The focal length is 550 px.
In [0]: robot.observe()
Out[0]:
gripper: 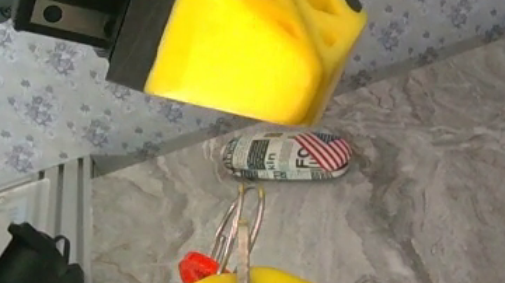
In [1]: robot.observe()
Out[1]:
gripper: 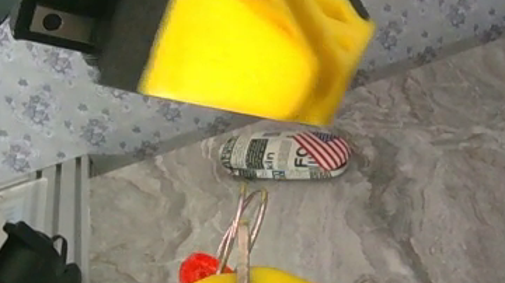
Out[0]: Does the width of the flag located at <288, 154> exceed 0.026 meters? Yes.
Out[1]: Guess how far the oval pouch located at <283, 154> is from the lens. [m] About 0.653 meters.
